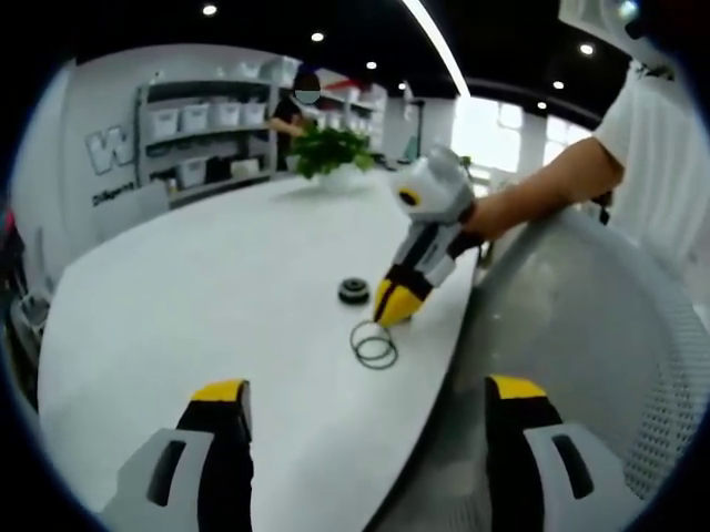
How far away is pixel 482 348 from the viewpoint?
9.62 inches

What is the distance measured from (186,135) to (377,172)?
5.602 feet

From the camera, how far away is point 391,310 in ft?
0.79

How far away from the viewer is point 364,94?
11.102 feet

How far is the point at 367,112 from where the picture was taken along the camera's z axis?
3632 mm

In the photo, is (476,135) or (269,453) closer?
(269,453)

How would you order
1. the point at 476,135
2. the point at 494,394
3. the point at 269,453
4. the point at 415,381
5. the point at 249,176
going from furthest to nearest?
1. the point at 476,135
2. the point at 249,176
3. the point at 415,381
4. the point at 269,453
5. the point at 494,394

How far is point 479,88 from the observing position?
133.99 inches

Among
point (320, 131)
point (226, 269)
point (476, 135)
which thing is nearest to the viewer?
point (226, 269)

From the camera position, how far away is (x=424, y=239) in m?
0.27

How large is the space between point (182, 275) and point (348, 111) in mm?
3603

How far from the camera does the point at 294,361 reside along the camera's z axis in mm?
225

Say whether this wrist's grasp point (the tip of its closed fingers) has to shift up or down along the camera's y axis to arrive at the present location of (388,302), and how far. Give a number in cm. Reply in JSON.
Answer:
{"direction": "up", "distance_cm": 2.7}

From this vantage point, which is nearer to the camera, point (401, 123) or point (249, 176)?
point (249, 176)

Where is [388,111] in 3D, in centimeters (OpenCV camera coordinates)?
(61.3, -371.9, 450.3)

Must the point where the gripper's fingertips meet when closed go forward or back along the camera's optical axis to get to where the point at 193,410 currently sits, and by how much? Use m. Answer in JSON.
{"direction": "back", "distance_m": 0.050}

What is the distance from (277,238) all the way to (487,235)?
0.42 metres

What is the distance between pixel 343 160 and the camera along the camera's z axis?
2.731ft

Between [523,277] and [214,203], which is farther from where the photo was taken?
[214,203]

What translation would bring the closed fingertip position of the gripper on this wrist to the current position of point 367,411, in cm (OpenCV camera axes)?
(0.1, 6.4, 6.6)

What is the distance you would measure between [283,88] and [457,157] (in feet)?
9.27

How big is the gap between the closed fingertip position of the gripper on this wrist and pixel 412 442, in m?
0.10

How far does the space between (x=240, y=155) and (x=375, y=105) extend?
9.127ft

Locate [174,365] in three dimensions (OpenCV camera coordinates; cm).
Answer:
(-21.5, 10.6, 19.1)

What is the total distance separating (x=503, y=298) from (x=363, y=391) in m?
0.21

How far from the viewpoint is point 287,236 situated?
1.687 ft

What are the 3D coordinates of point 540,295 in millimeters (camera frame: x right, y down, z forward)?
(190, 25, 198)
